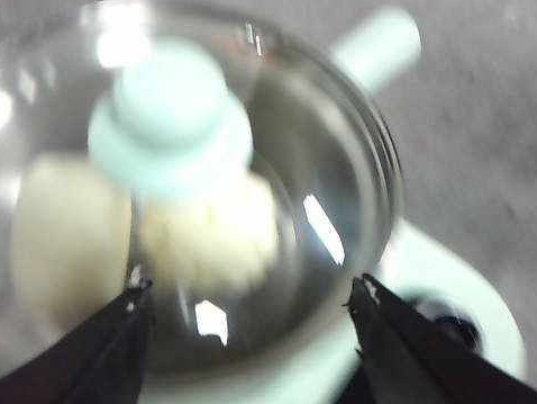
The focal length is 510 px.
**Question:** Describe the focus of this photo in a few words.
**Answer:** Blurry and out of focus.

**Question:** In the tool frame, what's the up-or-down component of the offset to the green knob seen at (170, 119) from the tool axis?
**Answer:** Up by 1.4 inches

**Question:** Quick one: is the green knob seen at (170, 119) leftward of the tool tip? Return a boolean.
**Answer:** True

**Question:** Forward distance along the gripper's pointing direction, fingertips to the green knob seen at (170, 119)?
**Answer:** Approx. 1.1 inches

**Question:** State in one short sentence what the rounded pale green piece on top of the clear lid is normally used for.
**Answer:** It is normally used as a grip for lifting the lid.

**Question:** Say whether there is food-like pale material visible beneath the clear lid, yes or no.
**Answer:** Yes, pale pieces are visible.

